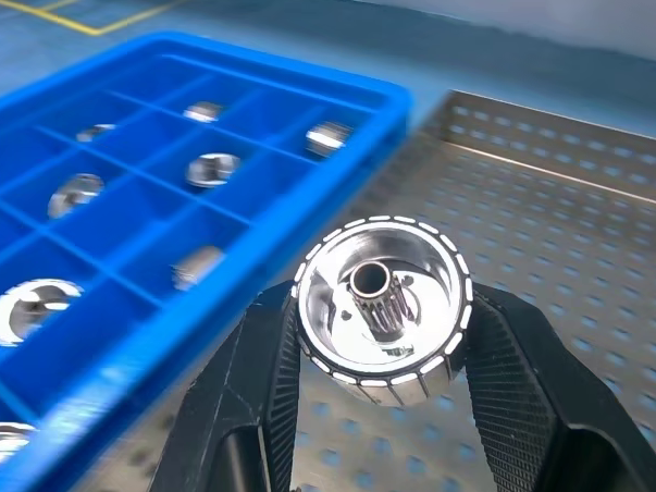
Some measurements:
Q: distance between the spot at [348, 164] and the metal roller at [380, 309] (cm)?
Estimated: 14.6 cm.

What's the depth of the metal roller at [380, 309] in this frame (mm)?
89 mm.

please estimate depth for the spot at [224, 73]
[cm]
Maybe 34.9 cm.

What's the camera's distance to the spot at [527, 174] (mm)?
Around 313 mm.

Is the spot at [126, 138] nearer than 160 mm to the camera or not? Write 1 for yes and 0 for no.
0

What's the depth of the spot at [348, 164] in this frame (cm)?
The depth is 22.4 cm.

